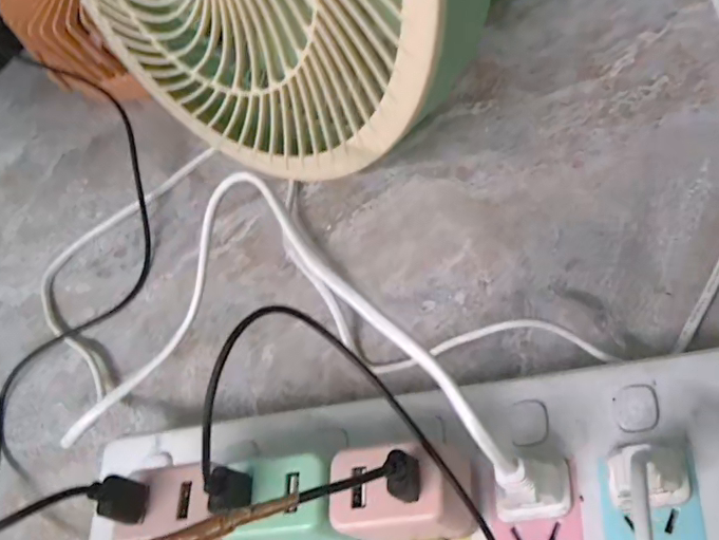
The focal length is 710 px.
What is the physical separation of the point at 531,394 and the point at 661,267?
0.084 m

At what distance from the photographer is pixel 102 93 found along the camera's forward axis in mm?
480

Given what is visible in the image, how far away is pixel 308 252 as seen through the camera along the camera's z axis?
38.1cm

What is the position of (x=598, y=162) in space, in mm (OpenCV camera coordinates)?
(119, -50, 333)

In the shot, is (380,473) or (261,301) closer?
(380,473)

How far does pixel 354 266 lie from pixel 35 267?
0.214 meters

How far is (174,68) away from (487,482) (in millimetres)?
238

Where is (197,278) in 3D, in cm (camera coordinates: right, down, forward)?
(-8.3, 0.4, 40.8)

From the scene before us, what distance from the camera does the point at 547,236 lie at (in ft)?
1.083

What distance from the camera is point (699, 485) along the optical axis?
0.236 m

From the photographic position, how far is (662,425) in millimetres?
249

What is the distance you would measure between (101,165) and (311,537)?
0.983 feet

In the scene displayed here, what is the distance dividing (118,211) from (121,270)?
0.039 meters

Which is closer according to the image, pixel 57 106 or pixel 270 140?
pixel 270 140

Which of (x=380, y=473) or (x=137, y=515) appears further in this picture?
(x=137, y=515)

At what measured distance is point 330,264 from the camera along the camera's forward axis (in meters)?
0.375

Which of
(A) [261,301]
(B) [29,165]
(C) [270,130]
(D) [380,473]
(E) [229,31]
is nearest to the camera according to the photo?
(D) [380,473]

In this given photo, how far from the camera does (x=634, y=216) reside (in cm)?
31.5

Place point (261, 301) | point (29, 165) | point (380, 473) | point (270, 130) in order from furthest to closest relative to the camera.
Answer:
point (29, 165)
point (261, 301)
point (270, 130)
point (380, 473)

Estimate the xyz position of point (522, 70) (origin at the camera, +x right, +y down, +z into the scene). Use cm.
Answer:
(9.0, -10.1, 37.4)

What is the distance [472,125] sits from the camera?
37.3 centimetres

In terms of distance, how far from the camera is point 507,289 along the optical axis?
12.90 inches

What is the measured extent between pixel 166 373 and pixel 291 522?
160mm
